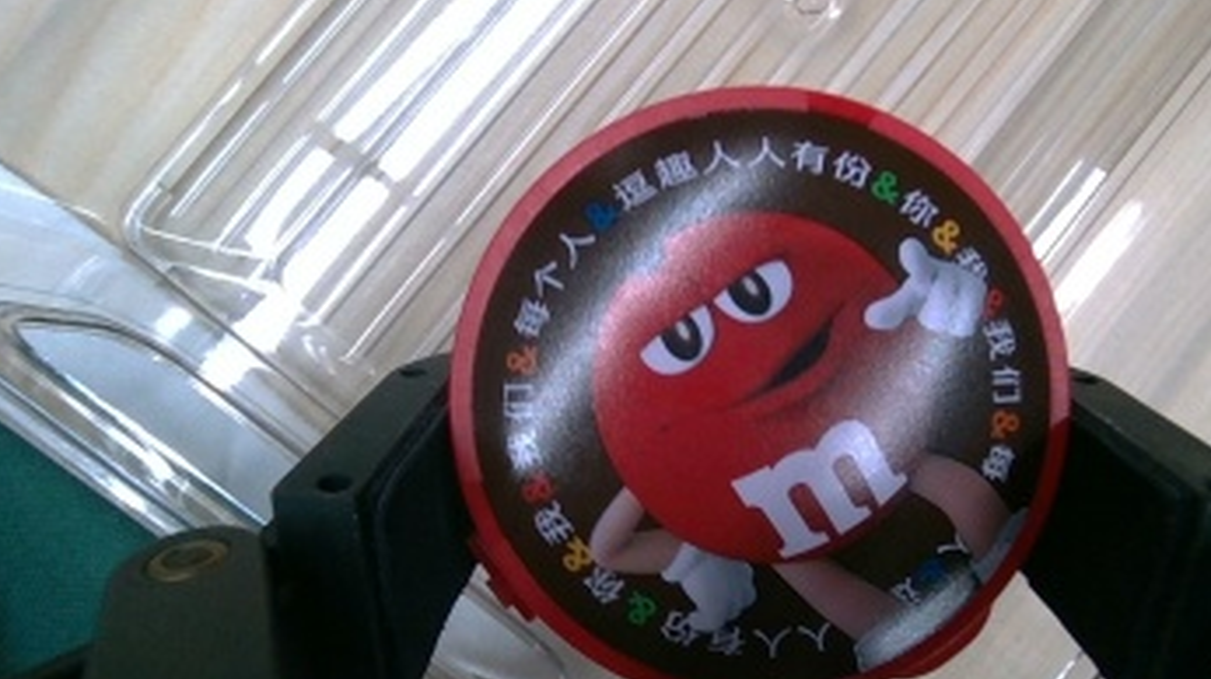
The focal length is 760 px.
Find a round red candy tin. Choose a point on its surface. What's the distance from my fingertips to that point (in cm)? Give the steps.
Where the fingertips would meet: pixel (754, 416), depth ≈ 11.2 cm
Round red candy tin: pixel (761, 383), depth ≈ 8.1 cm
Forward = object depth − fingertip depth = 8.1 − 11.2 = -3.1 cm
Right of the fingertips ≈ -0.2 cm
Down from the fingertips ≈ -0.4 cm
Total distance = √(forward² + right² + down²) = √((-3.1)² + (-0.2)² + (-0.4)²) = 3.1 cm
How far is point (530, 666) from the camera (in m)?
0.154
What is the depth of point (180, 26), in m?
0.149
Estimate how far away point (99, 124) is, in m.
0.148
